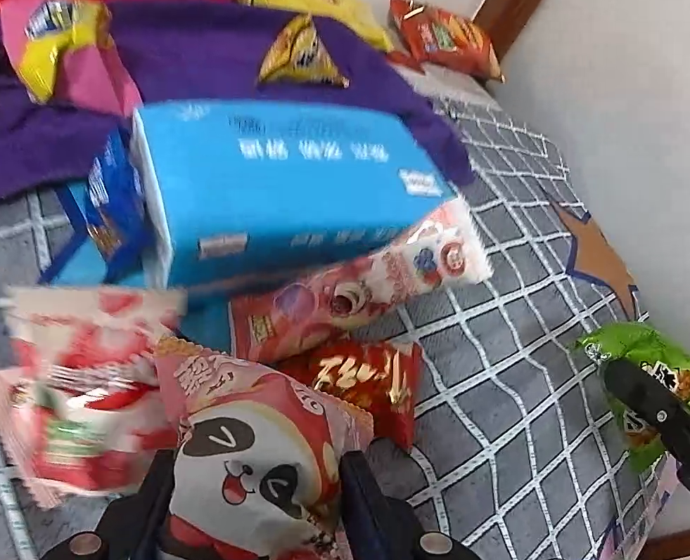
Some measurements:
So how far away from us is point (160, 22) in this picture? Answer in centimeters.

30.5

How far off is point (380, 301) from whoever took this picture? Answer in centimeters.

18.5

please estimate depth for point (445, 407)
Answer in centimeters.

21.6

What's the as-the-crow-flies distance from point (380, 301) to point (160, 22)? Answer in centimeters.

31.4

